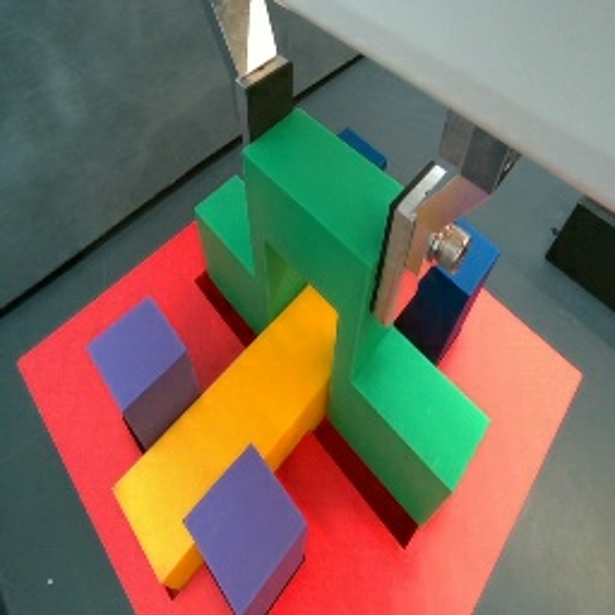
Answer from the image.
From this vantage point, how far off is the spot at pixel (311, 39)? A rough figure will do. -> about 416 mm
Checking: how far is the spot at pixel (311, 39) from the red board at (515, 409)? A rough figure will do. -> about 356 mm
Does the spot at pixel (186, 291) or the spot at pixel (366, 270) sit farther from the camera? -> the spot at pixel (186, 291)
